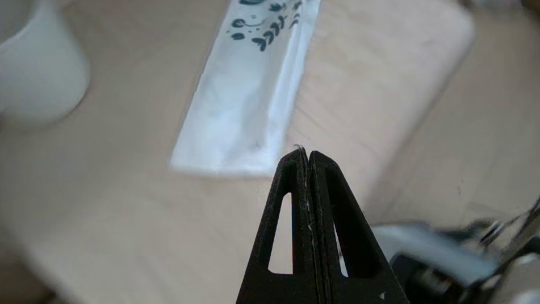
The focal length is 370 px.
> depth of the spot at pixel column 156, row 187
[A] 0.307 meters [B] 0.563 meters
[A] 0.307 meters
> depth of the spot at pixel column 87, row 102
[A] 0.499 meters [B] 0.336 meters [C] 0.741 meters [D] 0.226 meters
[B] 0.336 meters
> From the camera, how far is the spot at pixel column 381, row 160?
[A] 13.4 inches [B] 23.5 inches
[A] 13.4 inches
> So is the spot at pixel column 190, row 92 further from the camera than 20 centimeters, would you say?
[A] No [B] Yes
[B] Yes
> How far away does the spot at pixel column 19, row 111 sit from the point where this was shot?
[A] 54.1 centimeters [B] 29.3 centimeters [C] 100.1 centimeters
[B] 29.3 centimeters
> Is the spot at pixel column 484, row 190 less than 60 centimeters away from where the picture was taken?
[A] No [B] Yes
[A] No
